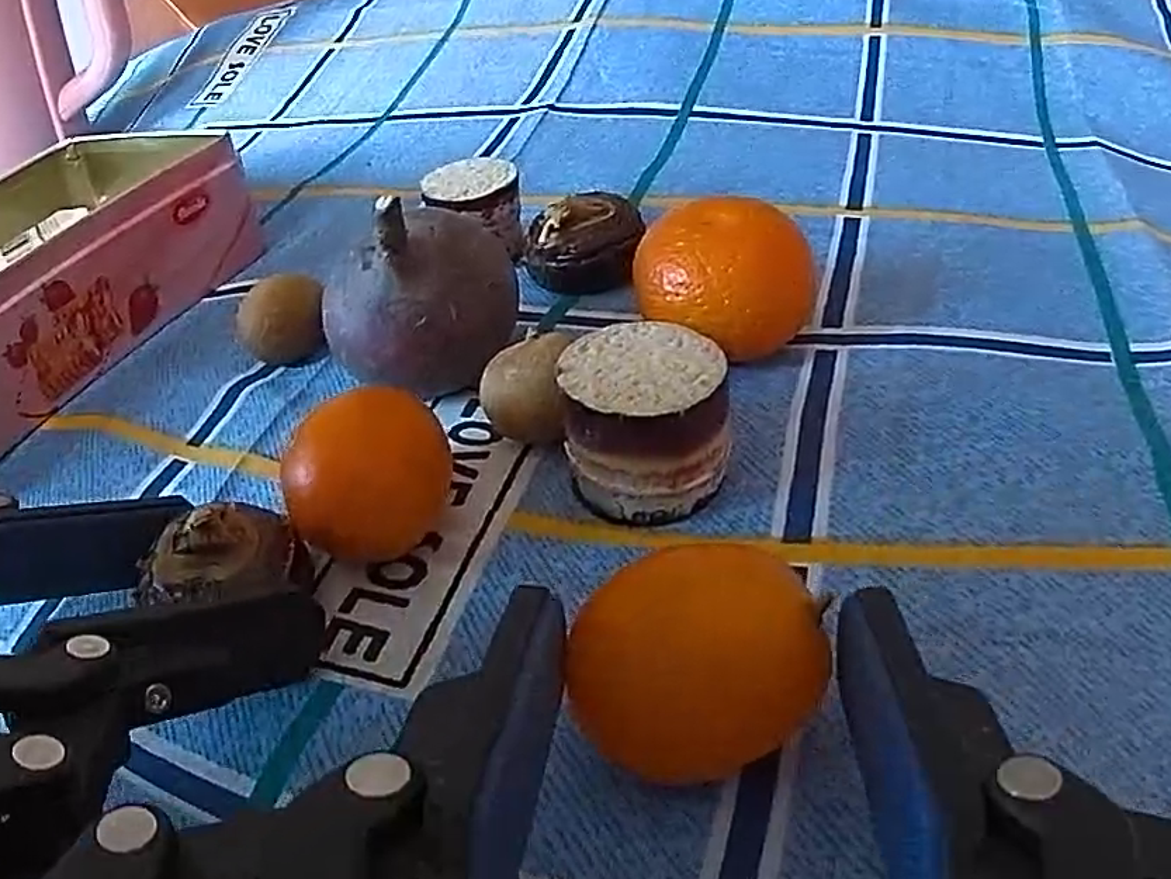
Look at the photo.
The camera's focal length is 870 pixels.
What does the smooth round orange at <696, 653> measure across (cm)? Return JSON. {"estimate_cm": 3.6}
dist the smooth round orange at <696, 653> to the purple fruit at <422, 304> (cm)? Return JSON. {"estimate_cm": 11.7}
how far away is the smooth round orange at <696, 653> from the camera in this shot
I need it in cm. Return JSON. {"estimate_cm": 10.7}
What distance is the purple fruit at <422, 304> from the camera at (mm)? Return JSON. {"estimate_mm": 190}
